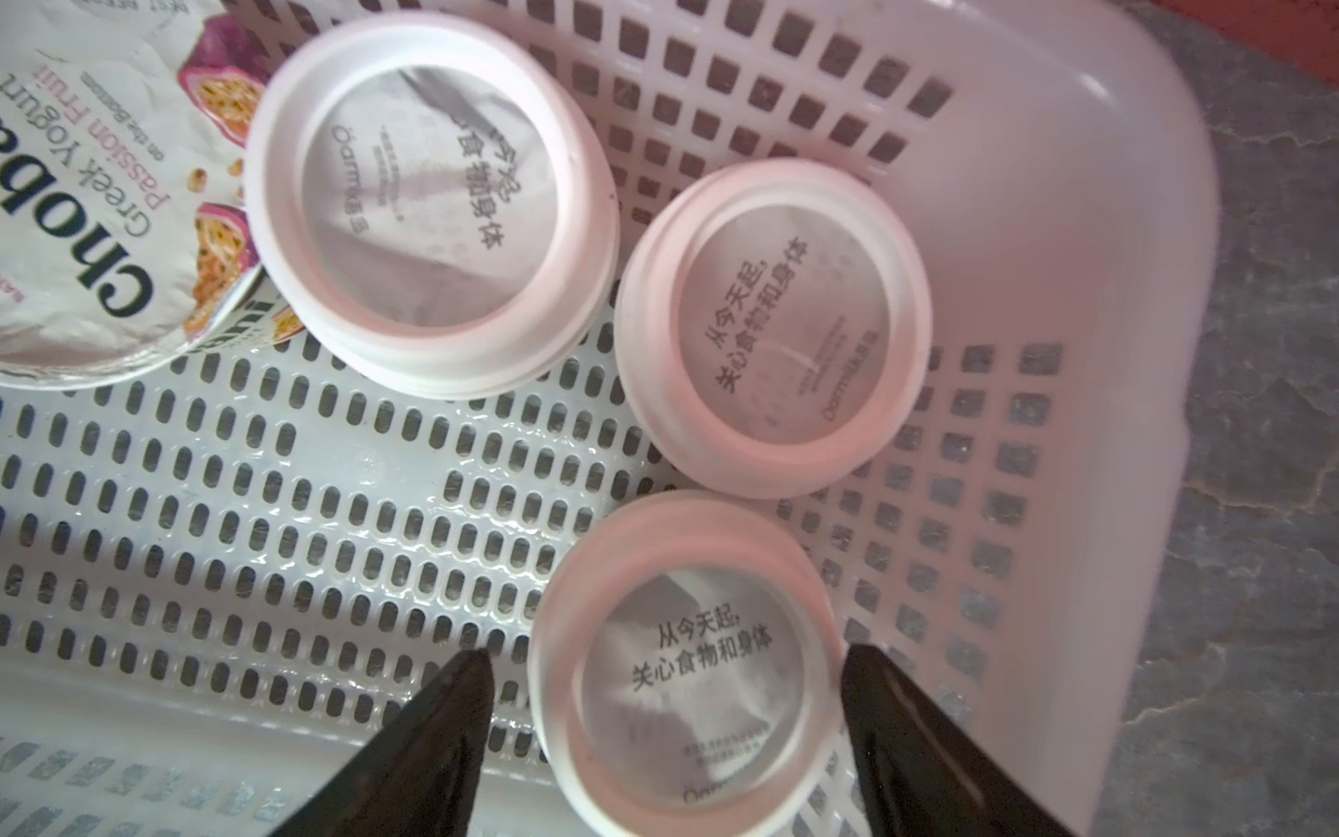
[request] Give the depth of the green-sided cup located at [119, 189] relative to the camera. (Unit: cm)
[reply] 10.6 centimeters
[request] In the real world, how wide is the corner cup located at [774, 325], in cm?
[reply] 6.9 centimeters
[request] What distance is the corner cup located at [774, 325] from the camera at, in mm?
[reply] 106 millimeters
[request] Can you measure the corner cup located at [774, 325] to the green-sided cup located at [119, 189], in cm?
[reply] 15.0 centimeters
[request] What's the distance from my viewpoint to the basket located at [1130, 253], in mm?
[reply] 90 millimeters
